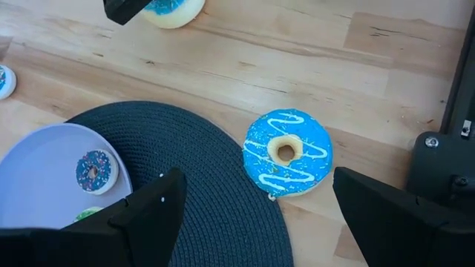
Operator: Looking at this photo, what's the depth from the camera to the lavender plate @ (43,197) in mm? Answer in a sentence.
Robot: I'd say 287mm.
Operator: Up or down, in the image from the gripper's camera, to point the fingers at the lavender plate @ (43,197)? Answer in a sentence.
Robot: The answer is down.
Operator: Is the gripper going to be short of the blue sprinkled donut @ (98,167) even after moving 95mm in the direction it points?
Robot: Yes
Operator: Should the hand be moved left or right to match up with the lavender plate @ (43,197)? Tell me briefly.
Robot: Left.
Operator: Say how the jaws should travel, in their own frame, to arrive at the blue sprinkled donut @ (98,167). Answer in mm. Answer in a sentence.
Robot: Move 162mm to the left, 69mm down and 136mm forward.
